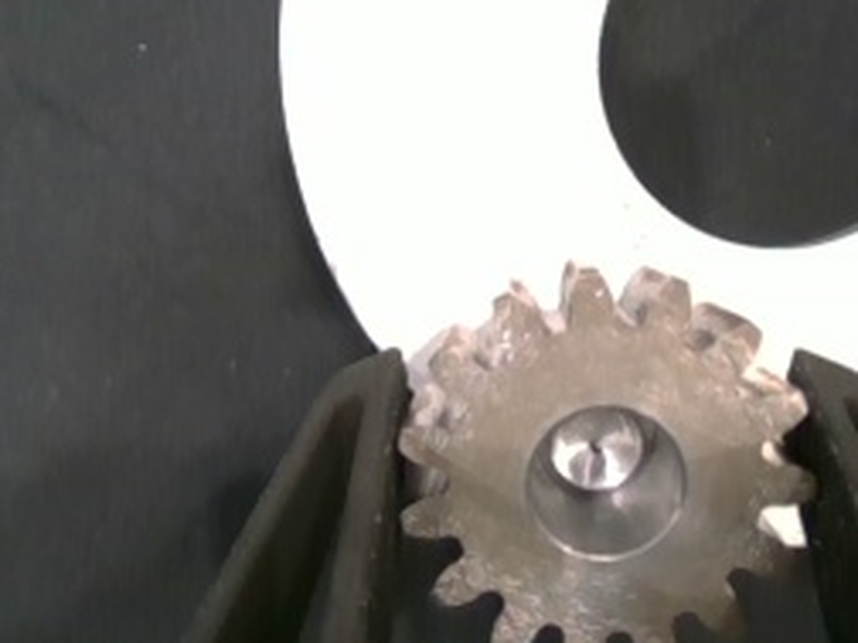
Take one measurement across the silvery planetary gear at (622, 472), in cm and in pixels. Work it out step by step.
True size ≈ 3.7 cm
Edge pixels: (420, 472), (805, 472)
Size in the image = 805 - 420 = 385 px
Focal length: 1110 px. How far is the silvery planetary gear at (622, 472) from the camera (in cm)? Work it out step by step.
Distance from the camera = focal length · true size / size in the image = 1110 · 3.7 / 385 = 10.7 cm
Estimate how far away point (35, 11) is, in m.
0.16
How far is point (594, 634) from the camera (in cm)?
11.2
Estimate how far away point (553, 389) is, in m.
0.10
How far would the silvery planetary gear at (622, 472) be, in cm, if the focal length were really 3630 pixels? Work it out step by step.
Distance from the camera = focal length · true size / size in the image = 3630 · 3.7 / 385 = 34.9 cm
